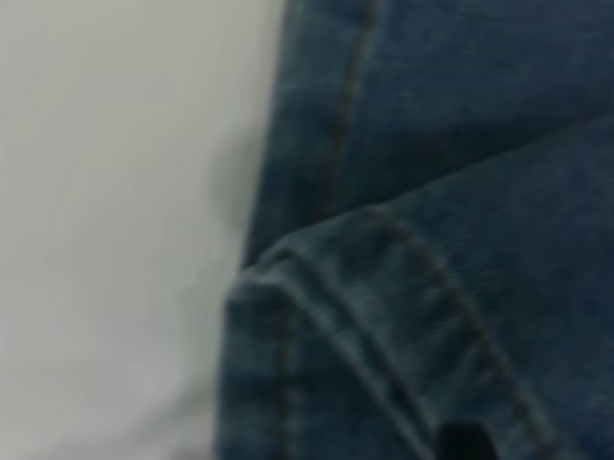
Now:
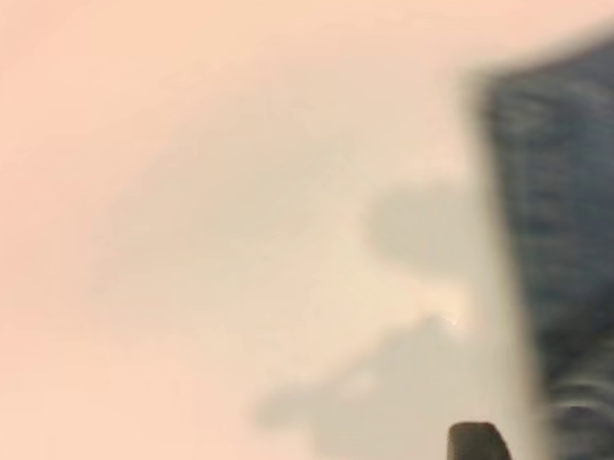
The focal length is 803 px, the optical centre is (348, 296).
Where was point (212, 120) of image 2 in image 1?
out of view
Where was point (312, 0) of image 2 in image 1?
out of view
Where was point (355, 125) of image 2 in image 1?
out of view
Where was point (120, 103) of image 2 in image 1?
out of view
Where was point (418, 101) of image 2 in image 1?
out of view
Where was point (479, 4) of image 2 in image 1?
out of view
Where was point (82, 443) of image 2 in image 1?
out of view
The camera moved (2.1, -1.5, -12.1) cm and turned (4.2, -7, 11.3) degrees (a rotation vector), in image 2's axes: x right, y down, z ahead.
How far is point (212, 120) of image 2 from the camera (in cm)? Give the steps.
Match in image 1: out of view, so can't triangulate
Estimated depth ≈ 27.7 cm
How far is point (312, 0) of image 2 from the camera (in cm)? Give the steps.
Match in image 1: out of view, so can't triangulate
Estimated depth ≈ 27.2 cm
